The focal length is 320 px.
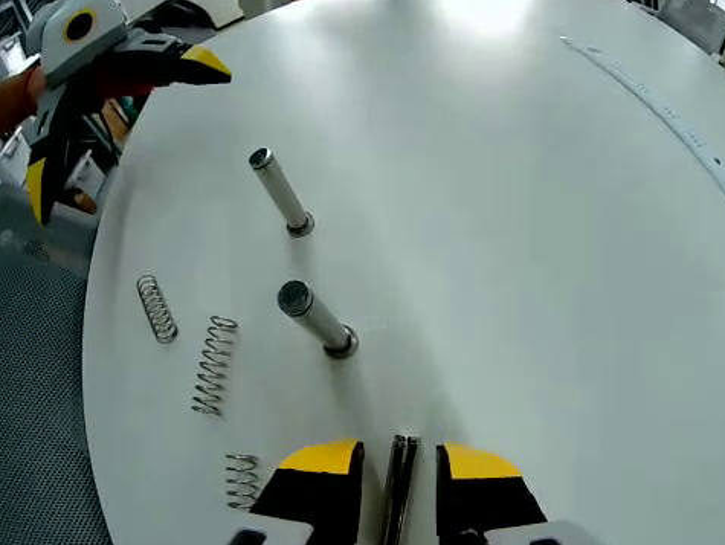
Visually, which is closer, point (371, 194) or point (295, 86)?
point (371, 194)

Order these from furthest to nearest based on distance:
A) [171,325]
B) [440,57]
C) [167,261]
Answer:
[440,57]
[167,261]
[171,325]

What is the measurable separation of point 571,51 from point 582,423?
1.252ft

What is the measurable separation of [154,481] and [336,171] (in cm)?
22.6

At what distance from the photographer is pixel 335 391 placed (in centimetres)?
14.1

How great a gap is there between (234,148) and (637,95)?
1.289ft

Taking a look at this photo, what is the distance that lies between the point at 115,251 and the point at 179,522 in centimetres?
22.0

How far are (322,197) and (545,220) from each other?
0.132 metres

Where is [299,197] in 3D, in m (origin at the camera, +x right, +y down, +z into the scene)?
(-0.040, -0.047, 0.198)

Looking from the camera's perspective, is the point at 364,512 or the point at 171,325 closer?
the point at 364,512

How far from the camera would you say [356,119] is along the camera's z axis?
226 mm

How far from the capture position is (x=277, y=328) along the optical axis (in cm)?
16.0

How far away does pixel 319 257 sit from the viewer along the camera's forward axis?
0.175 metres

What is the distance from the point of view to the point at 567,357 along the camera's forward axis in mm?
125

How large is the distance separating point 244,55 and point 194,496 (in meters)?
0.485

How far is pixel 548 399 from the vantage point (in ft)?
0.391

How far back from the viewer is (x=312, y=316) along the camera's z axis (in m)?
0.105

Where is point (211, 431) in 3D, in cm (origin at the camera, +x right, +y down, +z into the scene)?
(-8.1, 8.1, 14.2)

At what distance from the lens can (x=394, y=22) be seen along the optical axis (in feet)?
1.061

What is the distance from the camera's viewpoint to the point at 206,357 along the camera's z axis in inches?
6.33

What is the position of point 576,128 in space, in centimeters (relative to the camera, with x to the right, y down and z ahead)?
(15.8, -11.2, 18.9)

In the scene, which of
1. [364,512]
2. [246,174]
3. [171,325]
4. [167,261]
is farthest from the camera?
[246,174]

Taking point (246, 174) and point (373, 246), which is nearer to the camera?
point (373, 246)
